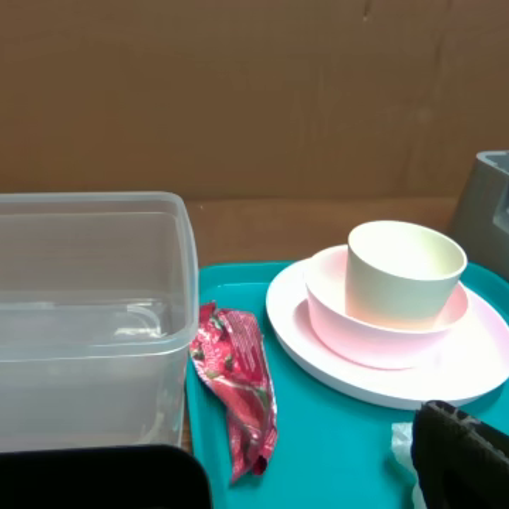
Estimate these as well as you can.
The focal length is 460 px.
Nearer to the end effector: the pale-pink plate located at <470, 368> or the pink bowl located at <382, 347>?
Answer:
the pink bowl
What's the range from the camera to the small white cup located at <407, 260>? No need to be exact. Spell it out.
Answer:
three hundred sixteen millimetres
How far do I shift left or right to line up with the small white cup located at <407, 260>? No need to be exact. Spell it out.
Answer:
one hundred forty-six millimetres to the right
